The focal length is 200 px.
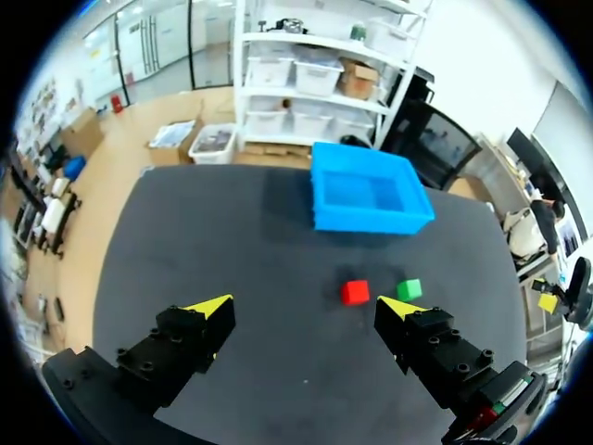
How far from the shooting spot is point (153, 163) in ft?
3.746

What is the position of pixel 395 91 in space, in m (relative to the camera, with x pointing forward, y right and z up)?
(1.264, 0.783, 1.178)

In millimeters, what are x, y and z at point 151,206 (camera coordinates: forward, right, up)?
(298, -303, 41)

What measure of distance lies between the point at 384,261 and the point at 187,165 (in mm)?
453

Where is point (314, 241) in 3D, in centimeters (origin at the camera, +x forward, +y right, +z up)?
(32.6, 1.6, -2.4)

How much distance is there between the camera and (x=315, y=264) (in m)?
0.304

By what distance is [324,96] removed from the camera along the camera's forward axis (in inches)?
42.18

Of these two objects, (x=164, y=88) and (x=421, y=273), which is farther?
(x=164, y=88)

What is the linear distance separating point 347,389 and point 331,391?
25 millimetres

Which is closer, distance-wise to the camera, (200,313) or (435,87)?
(200,313)

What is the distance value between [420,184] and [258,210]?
0.331 meters

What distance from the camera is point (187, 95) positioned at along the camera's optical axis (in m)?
1.943

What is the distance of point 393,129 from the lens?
1230 millimetres

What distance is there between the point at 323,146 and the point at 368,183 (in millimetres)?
136

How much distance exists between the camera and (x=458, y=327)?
27.0cm

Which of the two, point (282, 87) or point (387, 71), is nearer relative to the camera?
point (282, 87)

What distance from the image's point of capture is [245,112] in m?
1.231

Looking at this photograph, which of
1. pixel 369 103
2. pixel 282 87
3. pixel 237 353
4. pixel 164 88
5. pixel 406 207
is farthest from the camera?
pixel 164 88

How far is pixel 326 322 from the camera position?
0.259 m

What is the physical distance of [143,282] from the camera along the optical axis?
22.7cm

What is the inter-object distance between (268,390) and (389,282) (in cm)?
26.0

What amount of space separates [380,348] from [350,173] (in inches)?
14.05

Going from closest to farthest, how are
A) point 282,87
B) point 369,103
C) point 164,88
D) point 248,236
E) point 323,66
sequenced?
point 248,236 → point 323,66 → point 282,87 → point 369,103 → point 164,88
